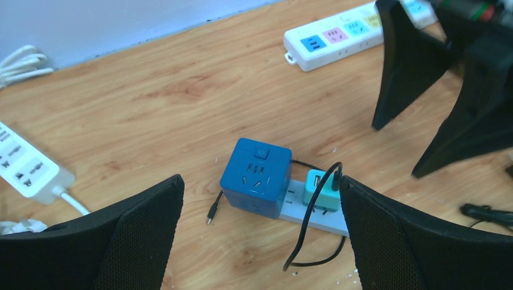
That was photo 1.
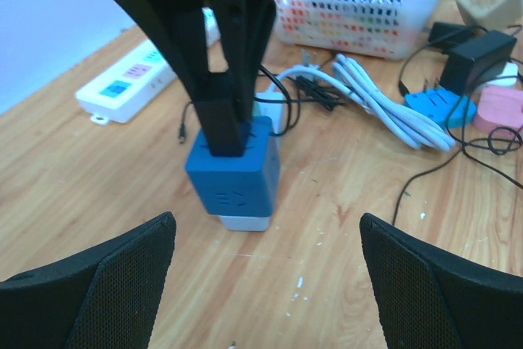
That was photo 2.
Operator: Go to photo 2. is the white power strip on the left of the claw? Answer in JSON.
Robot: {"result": true}
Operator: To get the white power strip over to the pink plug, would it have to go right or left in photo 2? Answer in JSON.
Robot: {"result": "right"}
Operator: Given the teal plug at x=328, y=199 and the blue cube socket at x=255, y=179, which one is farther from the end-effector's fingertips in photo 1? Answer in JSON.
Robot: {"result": "teal plug"}
